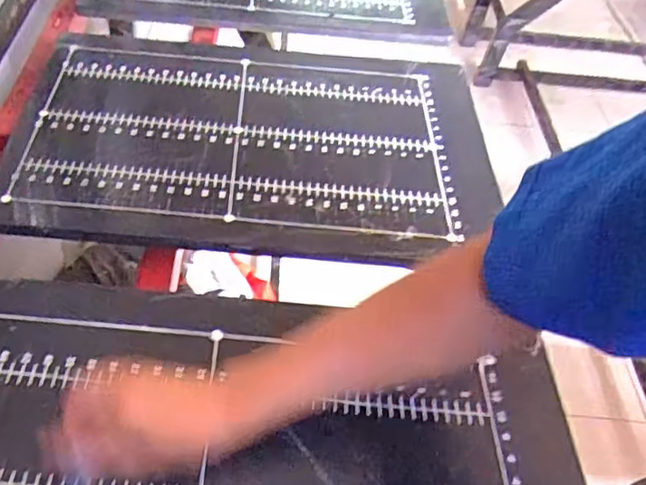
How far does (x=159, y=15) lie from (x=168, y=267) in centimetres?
54.8

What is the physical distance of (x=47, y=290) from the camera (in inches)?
21.54

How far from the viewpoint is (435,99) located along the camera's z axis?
903 mm

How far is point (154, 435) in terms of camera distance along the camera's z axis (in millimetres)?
437

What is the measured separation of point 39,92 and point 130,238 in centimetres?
28.5

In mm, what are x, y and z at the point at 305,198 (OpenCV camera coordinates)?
(-23, -51, 714)

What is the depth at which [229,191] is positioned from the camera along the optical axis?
702mm

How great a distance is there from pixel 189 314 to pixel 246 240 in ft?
0.395

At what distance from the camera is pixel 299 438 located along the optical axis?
49.1 centimetres

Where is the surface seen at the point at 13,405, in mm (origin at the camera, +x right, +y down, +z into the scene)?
(-266, 140, 468)

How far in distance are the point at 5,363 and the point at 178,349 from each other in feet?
0.512

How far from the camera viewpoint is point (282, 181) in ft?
2.387

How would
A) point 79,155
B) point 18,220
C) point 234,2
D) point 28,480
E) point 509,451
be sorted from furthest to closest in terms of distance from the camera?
point 234,2
point 79,155
point 18,220
point 509,451
point 28,480

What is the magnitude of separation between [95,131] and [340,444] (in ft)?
1.627

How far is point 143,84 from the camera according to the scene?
2.717 feet

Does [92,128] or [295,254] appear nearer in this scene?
[295,254]

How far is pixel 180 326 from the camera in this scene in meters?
0.556

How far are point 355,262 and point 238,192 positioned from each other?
16.0cm

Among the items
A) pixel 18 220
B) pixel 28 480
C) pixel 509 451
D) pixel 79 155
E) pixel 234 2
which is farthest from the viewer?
pixel 234 2

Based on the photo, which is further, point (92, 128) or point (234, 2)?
point (234, 2)

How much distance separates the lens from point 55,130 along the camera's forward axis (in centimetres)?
72.0

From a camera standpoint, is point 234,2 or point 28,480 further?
point 234,2

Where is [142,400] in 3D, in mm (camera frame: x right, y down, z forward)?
(-144, 126, 449)
